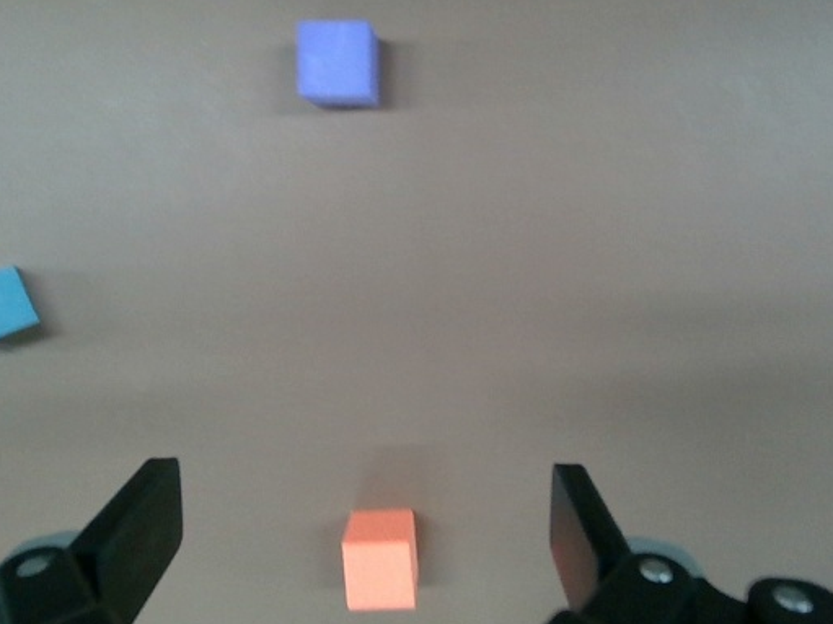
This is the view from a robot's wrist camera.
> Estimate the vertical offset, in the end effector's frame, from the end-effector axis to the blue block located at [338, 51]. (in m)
Up: 0.18 m.
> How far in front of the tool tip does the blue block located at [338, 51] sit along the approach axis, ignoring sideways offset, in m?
0.37 m.
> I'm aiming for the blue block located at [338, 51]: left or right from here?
Left.
